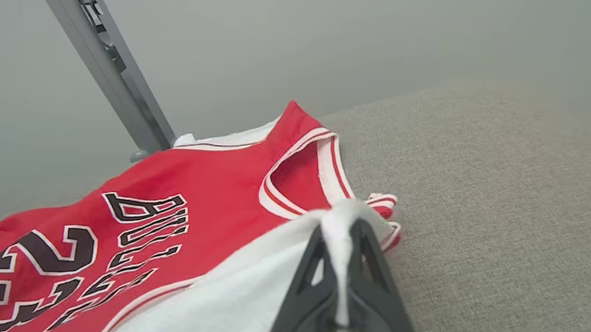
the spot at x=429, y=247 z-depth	0.251 m.
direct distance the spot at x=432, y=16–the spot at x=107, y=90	0.548 m.
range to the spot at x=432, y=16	0.639 m.
